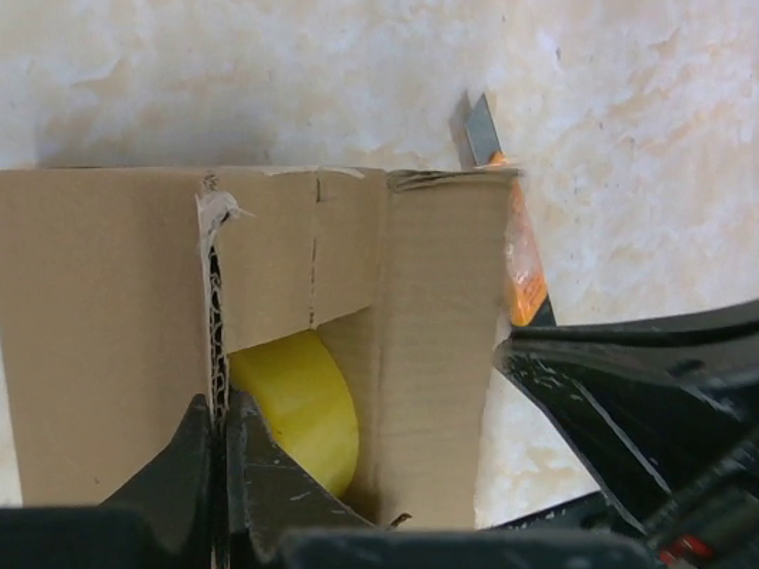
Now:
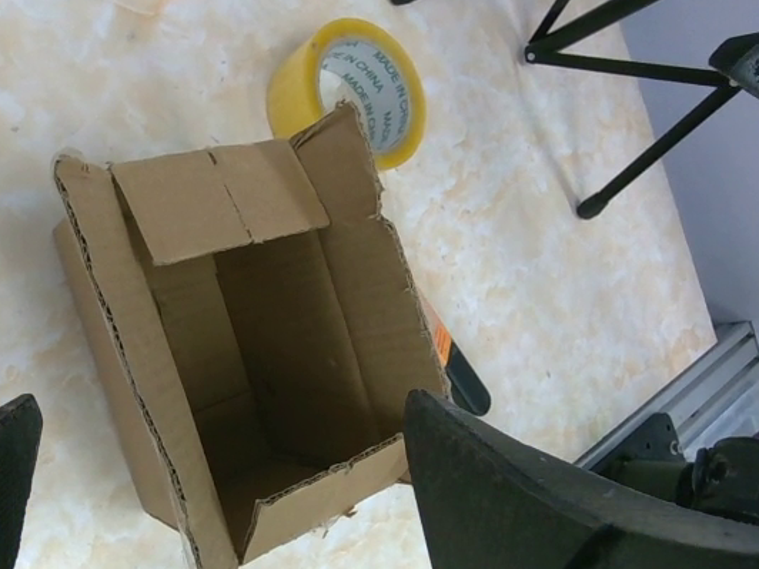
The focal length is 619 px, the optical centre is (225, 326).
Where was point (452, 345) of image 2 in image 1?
[546, 302]
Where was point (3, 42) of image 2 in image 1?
out of view
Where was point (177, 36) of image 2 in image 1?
out of view
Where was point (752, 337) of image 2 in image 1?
out of view
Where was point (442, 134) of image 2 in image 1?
[640, 26]
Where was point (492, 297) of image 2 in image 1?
[619, 258]
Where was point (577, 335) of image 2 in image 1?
hidden
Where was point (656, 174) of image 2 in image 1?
out of view
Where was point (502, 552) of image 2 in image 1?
on the gripper
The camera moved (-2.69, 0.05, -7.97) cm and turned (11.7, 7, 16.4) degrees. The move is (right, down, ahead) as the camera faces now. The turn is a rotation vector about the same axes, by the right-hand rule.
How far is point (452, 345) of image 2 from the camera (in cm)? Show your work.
Same point in image 1: (546, 302)
Lens distortion: small
Corrected for the turn = (546, 302) rotated by (-11.7, -7, -16.4) degrees = (455, 350)
Shift in y = 350 - 345 = 5 px, too small to triangulate
Depth ≈ 47.8 cm
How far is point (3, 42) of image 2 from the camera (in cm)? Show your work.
Same point in image 1: out of view, so can't triangulate
Depth ≈ 35.6 cm
